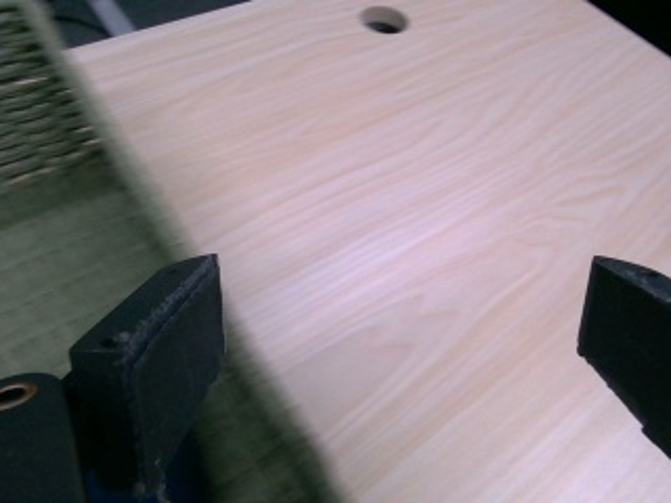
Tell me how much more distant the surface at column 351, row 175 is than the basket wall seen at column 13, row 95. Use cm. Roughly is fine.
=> 8 centimetres
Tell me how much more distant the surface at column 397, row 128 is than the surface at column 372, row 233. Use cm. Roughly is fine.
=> 6 centimetres
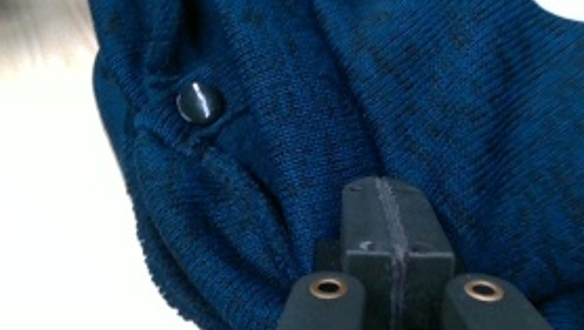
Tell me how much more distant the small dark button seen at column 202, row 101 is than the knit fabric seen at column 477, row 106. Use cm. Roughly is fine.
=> 5 centimetres
